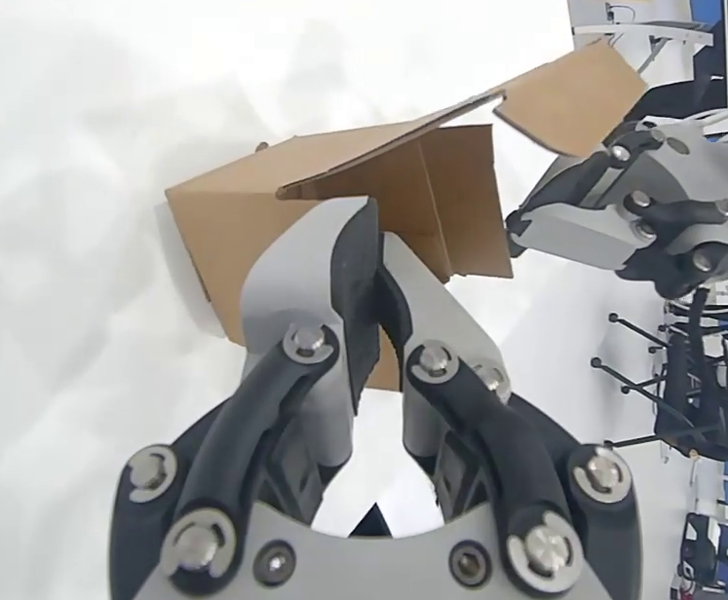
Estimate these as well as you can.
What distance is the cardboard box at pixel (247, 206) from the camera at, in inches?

6.8

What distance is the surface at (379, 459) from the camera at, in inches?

13.5

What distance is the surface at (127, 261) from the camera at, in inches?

7.9

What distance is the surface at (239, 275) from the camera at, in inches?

7.8

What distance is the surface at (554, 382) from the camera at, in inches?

88.5

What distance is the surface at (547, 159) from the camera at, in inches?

21.3

